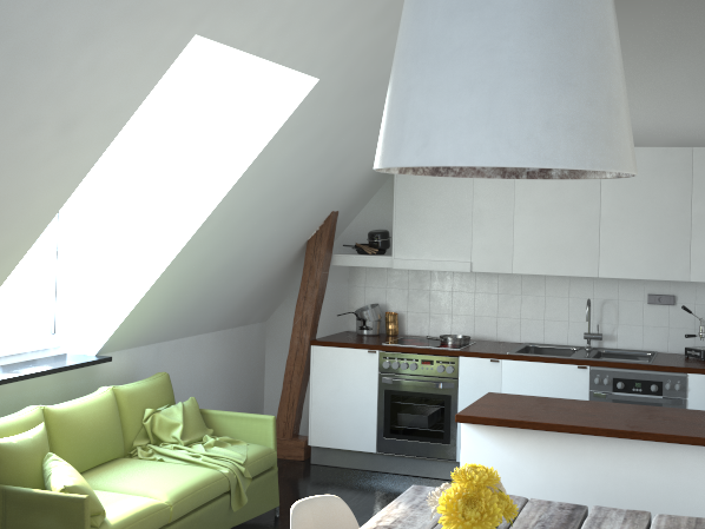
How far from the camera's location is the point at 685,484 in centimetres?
464

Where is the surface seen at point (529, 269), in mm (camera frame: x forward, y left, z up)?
(7411, -1254, -31)

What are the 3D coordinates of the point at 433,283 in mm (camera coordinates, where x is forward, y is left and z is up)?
(8131, -626, -144)

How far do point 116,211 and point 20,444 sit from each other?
181 centimetres

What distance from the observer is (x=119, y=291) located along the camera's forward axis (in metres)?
6.23

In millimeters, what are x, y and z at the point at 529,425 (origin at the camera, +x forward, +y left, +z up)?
(4812, -807, -733)

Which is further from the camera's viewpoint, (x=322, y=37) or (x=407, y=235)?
(x=407, y=235)

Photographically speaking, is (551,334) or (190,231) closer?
(190,231)

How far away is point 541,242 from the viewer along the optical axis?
7375 mm

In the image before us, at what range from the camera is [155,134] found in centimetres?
612

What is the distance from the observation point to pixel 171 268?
244 inches

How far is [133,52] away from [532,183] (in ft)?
12.8

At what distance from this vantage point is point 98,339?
6.29 m

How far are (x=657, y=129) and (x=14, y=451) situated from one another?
4.99m

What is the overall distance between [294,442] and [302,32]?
370cm

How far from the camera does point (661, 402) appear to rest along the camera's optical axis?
682cm

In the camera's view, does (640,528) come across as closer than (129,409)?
Yes

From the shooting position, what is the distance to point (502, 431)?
16.1 ft

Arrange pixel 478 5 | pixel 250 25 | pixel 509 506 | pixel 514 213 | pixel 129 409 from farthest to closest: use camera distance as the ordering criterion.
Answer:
1. pixel 514 213
2. pixel 129 409
3. pixel 250 25
4. pixel 509 506
5. pixel 478 5

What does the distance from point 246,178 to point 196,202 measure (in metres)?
0.32

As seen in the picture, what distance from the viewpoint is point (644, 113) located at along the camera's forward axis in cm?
755

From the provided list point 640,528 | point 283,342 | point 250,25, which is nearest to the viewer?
point 640,528

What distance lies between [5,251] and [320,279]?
3.47m
